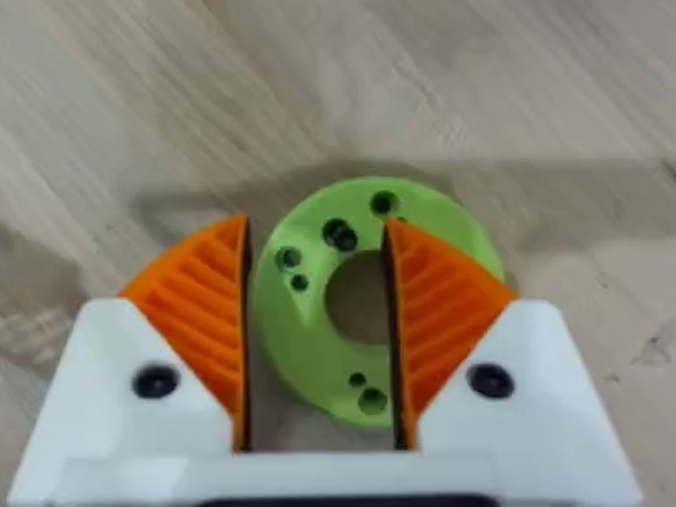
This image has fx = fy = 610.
Q1. Depth to the lime-green screw at pixel <363, 297>, please.
A1. roughly 23.1 centimeters

Q2. Given the surface at <267, 149> and the surface at <149, 457>, return the one closer to the camera.
A2. the surface at <149, 457>

Q3. Of the surface at <296, 124> and the surface at <146, 461>, which sits deeper in the scene?
A3. the surface at <296, 124>

Q4. Depth of the surface at <625, 274> from the viewer?
A4. roughly 23.0 centimeters

Q5. Depth to the surface at <84, 2>, please.
A5. roughly 22.6 centimeters

Q6. Determine whether the surface at <404, 134> is located at a distance greater than 51 centimeters from the camera. Reply YES or NO.
A6. NO

Q7. What's the as-the-crow-flies distance from the surface at <404, 134> to the lime-green screw at pixel <363, 297>?
A7. roughly 6.3 centimeters

